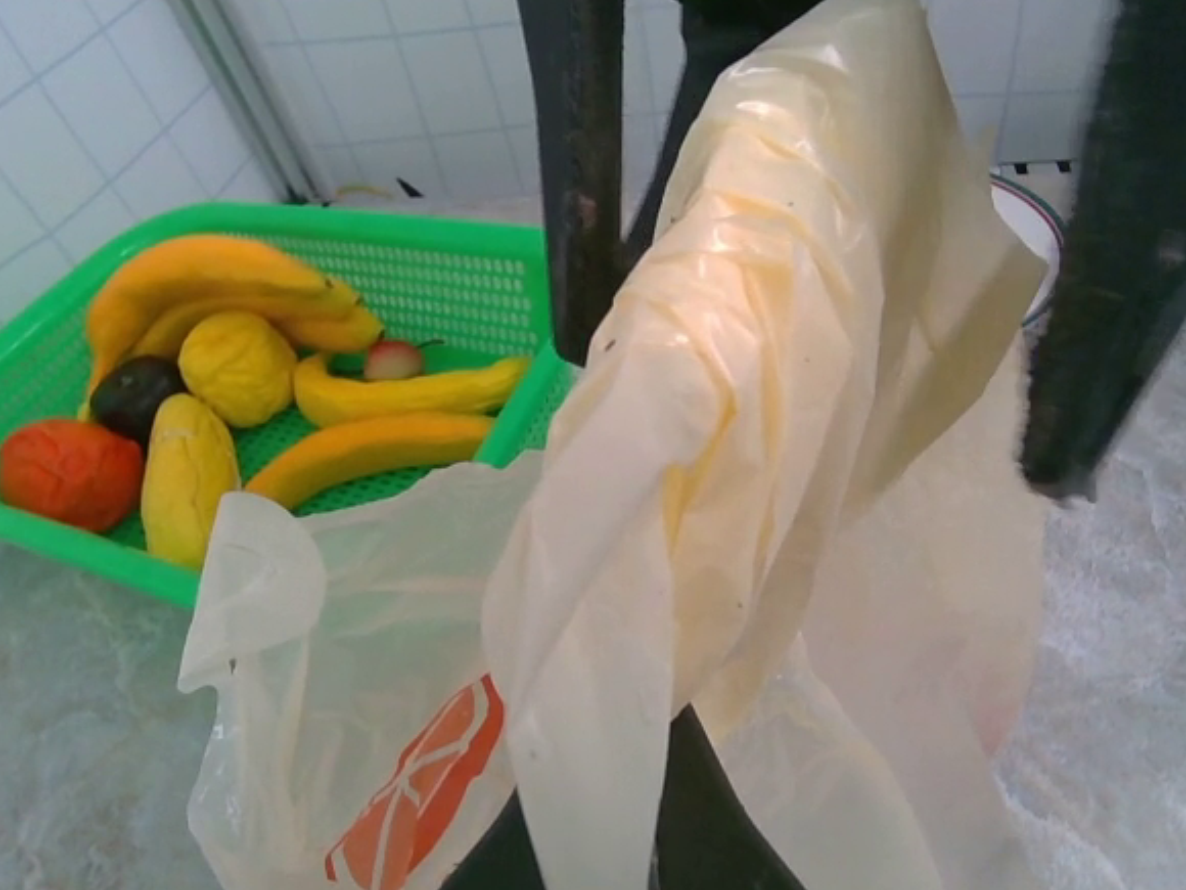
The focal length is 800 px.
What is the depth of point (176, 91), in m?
0.67
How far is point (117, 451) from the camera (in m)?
0.48
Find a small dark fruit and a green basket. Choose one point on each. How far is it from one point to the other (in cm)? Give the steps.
Small dark fruit: at (133, 391), depth ~ 50.0 cm
Green basket: at (430, 228), depth ~ 48.9 cm
Gap in the image plane ~ 21.4 cm
Depth gap = 50.0 - 48.9 = 1.1 cm
Total distance = sqrt(gap in the image plane**2 + depth gap**2) = sqrt(21.4**2 + 1.1**2) = 21.4 cm
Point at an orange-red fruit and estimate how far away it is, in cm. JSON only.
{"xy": [66, 473], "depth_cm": 45.3}
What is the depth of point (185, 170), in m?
0.68
